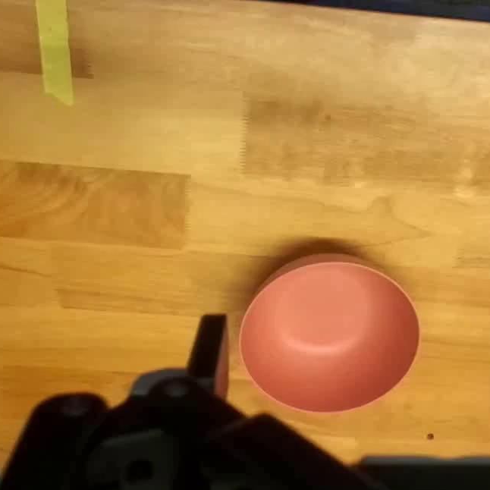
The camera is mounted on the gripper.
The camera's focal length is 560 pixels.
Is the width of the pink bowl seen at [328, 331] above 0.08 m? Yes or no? yes
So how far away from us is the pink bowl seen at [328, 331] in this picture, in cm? about 58.9 cm
